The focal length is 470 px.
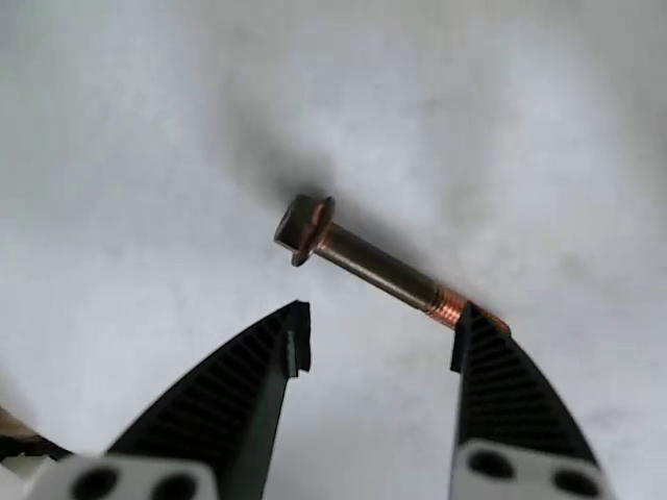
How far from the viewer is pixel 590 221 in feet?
0.428

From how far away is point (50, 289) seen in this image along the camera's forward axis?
0.167 meters

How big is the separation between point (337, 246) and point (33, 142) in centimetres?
9.6

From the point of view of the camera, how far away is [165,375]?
0.594 ft

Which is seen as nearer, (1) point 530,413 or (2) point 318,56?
(1) point 530,413

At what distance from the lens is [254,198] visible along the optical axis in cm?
14.1

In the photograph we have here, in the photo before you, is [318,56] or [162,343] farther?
[162,343]

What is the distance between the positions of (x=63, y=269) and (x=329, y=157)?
0.334 feet

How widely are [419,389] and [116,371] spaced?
0.116 metres

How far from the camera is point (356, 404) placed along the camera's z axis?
0.175 meters

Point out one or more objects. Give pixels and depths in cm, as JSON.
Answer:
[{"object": "bolt", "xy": [365, 261], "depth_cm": 13.4}]

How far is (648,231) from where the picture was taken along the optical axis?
0.425 ft

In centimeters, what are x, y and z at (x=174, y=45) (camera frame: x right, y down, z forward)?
(-4.2, -5.4, 12.5)

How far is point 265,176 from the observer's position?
13.8cm

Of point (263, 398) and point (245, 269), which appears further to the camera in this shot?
point (245, 269)

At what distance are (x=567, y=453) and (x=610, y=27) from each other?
9.5 centimetres

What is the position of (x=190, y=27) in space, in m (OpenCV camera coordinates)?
(-0.037, -0.057, 0.122)

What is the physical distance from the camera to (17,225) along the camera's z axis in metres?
0.155
